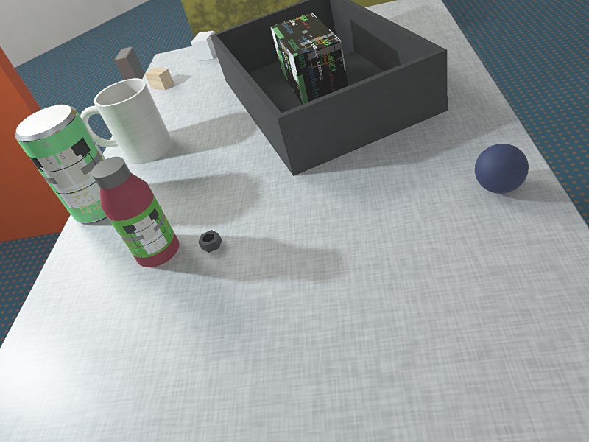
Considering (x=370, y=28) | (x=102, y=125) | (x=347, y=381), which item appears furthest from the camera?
(x=102, y=125)

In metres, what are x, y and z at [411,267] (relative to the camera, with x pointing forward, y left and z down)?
(0.404, -0.100, 0.040)

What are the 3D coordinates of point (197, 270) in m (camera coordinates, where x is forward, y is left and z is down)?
(0.459, 0.093, 0.048)

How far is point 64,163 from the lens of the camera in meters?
0.496

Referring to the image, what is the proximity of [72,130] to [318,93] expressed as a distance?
0.299 meters

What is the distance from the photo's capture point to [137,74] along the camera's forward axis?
225.3cm

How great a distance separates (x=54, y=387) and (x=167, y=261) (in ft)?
0.482

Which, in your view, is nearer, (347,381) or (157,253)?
(347,381)

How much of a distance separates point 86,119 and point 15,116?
1061 millimetres

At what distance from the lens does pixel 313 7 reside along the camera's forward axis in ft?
2.401

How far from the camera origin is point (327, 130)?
516 millimetres

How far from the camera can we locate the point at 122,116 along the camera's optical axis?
1.904ft

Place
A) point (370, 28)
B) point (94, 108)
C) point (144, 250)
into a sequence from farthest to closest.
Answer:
point (370, 28) > point (94, 108) > point (144, 250)

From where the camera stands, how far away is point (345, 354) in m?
0.358

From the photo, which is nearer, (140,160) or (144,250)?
(144,250)

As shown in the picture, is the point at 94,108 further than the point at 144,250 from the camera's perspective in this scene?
Yes

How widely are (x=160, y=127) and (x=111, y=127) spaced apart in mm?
60

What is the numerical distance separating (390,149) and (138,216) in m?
0.279

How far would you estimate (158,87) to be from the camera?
788mm

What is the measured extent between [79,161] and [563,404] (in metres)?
0.481

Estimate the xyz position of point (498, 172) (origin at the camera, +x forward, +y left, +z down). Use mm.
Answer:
(416, -178, -43)

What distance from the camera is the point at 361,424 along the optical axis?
1.042 feet

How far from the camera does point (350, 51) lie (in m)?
0.729
